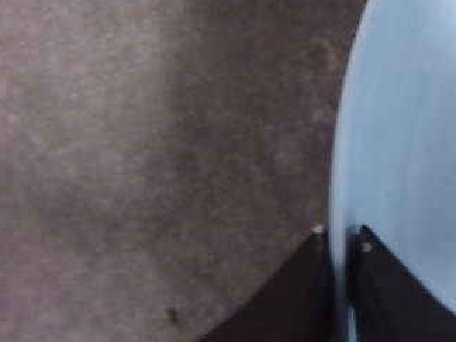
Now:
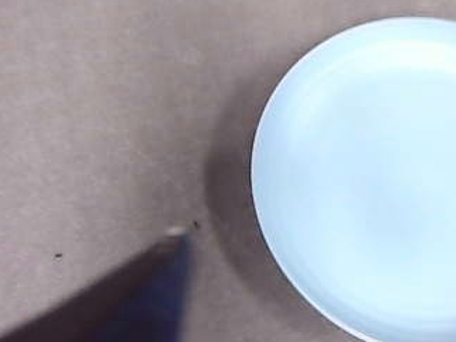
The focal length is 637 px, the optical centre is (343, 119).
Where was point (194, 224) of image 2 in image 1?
[173, 309]
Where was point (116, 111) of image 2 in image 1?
out of view
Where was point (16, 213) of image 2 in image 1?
out of view
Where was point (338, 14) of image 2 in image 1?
out of view
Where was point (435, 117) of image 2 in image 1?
out of view
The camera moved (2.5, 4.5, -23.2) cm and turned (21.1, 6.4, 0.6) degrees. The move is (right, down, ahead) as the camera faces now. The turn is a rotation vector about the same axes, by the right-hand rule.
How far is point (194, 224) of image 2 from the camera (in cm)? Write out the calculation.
Match in image 1: (173, 309)
Lens distortion: small
Corrected for the turn = (173, 309) rotated by (-21.1, -6.4, -0.6) degrees = (50, 631)
Disparity in y = 631 − 224 = 407 px
Pixels from centre = 631 − 119 = 512 px
Depth = (focal length × move down − pixels from centre × move ahead) ÷ disparity = (637 × 4.5 − 512 × (-23.2)) ÷ 407 = (2866.5 − (-11878.4)) ÷ 407 = 14744.9 ÷ 407 = 36.2 cm
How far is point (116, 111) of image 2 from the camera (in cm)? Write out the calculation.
Match in image 1: out of view, so can't triangulate
Depth ≈ 38.8 cm
